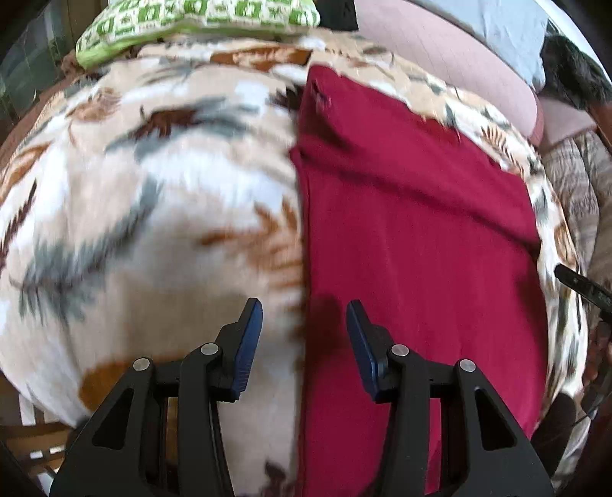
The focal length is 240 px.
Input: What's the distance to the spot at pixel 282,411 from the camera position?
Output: 12.0 centimeters.
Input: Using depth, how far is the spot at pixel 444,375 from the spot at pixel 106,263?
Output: 20.3 centimeters.
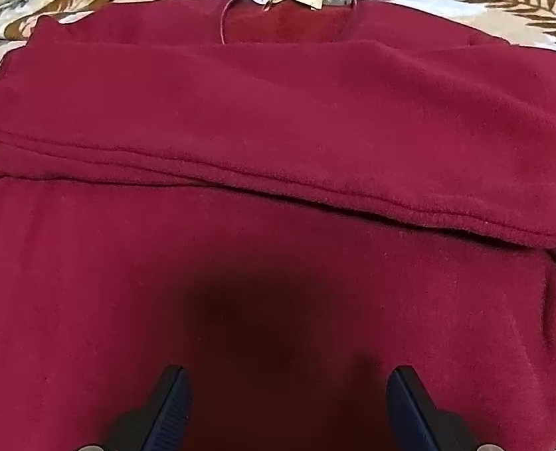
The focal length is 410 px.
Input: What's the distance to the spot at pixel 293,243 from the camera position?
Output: 16.5 centimeters.
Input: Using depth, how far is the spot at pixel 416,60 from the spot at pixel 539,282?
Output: 13.4 centimeters.
